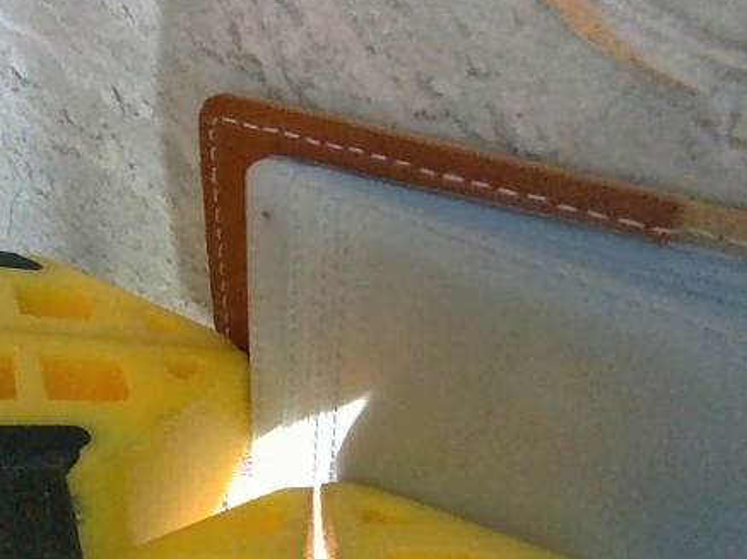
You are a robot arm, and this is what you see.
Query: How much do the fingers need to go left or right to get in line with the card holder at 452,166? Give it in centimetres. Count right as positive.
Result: 1.3
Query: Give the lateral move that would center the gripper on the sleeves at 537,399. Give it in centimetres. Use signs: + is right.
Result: 2.2
